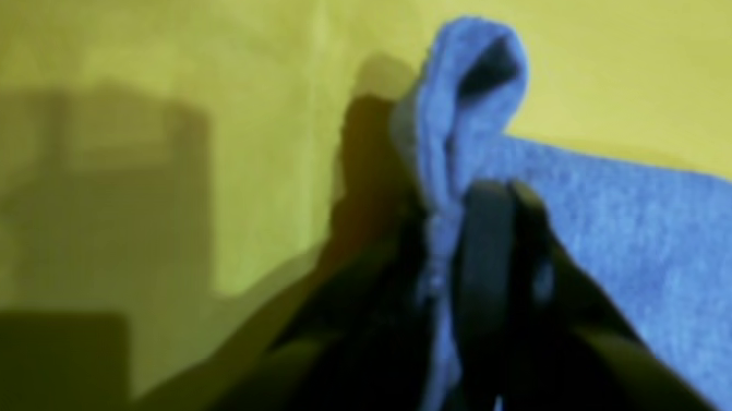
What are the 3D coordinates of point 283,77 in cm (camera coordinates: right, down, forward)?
(-1.6, -2.6, 12.9)

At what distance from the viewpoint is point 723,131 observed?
0.161m

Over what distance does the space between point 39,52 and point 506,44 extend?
0.086 metres

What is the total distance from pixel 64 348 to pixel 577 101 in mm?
124

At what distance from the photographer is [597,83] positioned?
153mm

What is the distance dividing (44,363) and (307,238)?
1.92 inches

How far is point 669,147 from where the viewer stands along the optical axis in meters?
0.154

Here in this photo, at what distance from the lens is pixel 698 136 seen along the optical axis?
0.158 meters

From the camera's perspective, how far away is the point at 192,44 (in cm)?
12.6

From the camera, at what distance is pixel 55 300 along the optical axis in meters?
0.108

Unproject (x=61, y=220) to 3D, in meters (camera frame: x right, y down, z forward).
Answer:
(-0.052, 0.003, 0.112)

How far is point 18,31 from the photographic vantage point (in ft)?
0.387

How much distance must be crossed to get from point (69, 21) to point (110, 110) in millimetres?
18

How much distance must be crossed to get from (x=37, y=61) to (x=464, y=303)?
8.7cm

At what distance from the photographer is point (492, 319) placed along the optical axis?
0.096 m

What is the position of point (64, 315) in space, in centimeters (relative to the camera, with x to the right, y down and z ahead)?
(-5.0, 1.9, 10.8)

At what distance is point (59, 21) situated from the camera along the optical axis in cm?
12.0

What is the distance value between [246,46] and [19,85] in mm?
40
